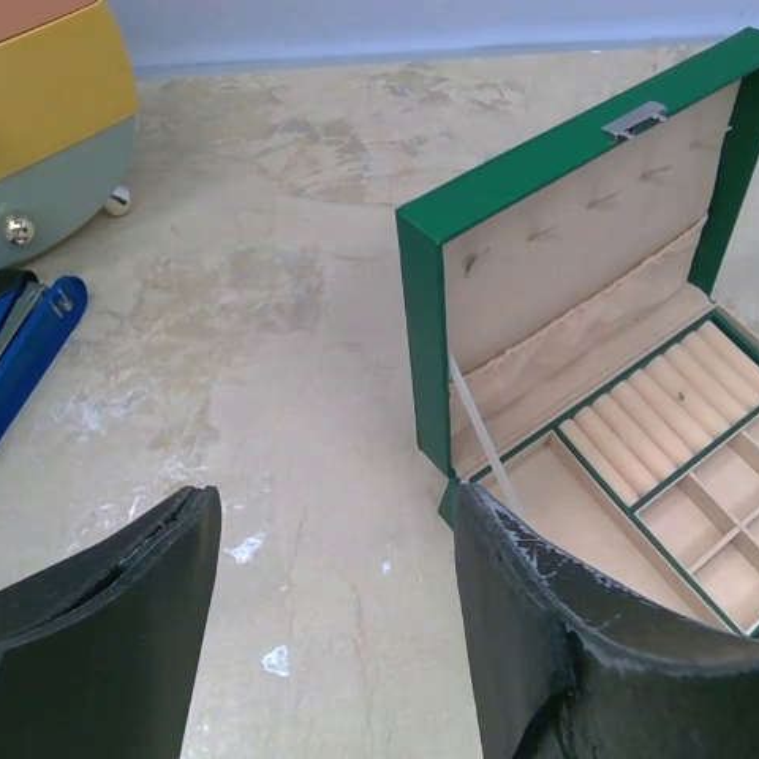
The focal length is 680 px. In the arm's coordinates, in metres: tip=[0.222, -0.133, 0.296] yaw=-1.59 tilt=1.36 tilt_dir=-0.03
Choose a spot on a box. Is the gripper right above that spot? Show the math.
Box: at (609, 404)
Where the gripper would land: (338, 678)
Gap right in the picture ≈ 0.164 m
Gap up in the picture ≈ 0.150 m
Picture right, in the arm's axes = (cos(yaw), sin(yaw)) = (cos(-1.59), sin(-1.59)) = (-0.019, -1.000)
Picture up, in the arm's axes = (-sin(yaw), cos(yaw)) = (1.000, -0.019)
Move = gap right × picture right + gap up × picture up = 0.164 × (-0.019, -1.000) + 0.150 × (1.000, -0.019) = (0.147, -0.167) m
Goal = tip + move = (0.222, -0.133) + (0.147, -0.167) = (0.369, -0.300) m
Distance to move = √(0.147² + (-0.167)²) = 0.222 m
Lined up (within 0.02 m)? 0.222 ≥ 0.02, so no
